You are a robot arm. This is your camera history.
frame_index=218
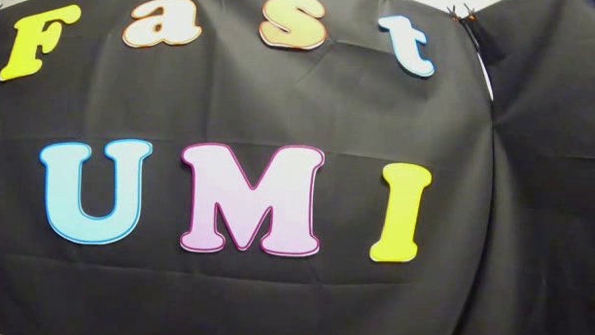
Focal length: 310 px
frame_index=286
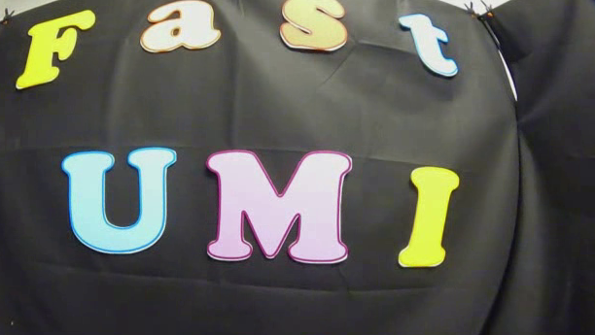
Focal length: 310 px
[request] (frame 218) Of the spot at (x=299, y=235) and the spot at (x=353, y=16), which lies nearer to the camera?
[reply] spot at (x=299, y=235)
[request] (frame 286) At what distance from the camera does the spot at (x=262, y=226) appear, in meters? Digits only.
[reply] 0.516
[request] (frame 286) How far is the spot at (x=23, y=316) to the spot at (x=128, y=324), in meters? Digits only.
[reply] 0.310
